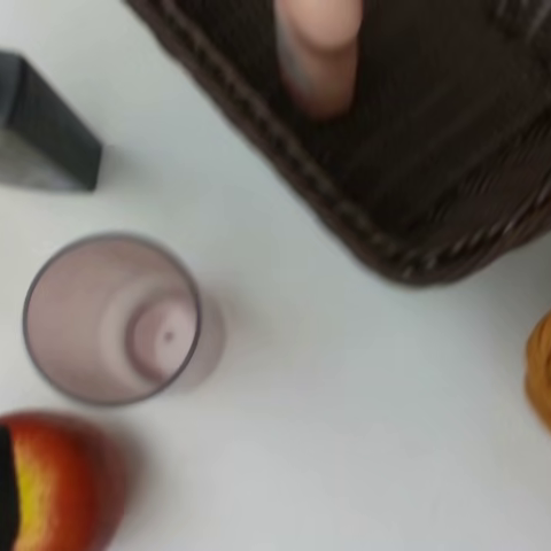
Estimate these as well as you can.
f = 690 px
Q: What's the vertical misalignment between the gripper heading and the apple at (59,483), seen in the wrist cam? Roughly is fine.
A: 5 inches down.
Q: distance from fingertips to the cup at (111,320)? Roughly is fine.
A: 9 inches.
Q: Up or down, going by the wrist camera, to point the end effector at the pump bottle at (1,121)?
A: Up.
